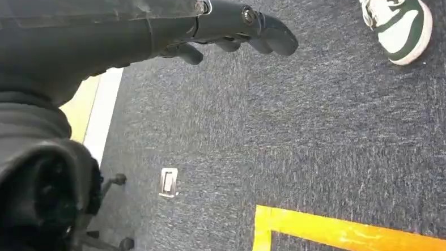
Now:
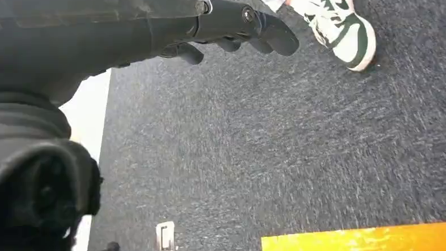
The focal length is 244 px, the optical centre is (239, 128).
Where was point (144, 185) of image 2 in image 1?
[155, 129]
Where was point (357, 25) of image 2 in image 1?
[415, 12]
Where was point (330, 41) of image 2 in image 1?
[378, 24]
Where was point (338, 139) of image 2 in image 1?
[356, 131]
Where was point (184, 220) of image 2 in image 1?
[188, 171]
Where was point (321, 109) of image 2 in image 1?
[347, 96]
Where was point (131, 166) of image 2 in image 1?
[145, 108]
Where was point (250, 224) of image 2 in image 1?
[248, 190]
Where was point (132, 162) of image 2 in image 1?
[148, 105]
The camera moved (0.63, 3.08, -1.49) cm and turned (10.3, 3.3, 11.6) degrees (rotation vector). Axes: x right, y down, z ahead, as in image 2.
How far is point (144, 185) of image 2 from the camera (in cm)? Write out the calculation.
Match in image 1: (155, 129)
Lens distortion: small
With the camera's turn undone = (155, 129) rotated by (-10.3, -3.3, -11.6) degrees = (143, 193)
Parallax in y = 193 - 185 = 8 px, too small to triangulate
Depth by eye: about 116.4 cm
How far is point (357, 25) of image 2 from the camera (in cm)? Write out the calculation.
Match in image 1: (415, 12)
Lens distortion: small
With the camera's turn undone = (415, 12) rotated by (-10.3, -3.3, -11.6) degrees = (363, 37)
Parallax in y = 37 - 25 = 12 px
Pixels from centre = 37 - 128 = -91 px
Depth = (focal length * move down - pixels from centre * move ahead) / parallax = (244 * 3.08 - (-91) * (-1.49)) / 12 = (751.52 - 135.59) / 12 = 615.93 / 12 = 51.3 cm
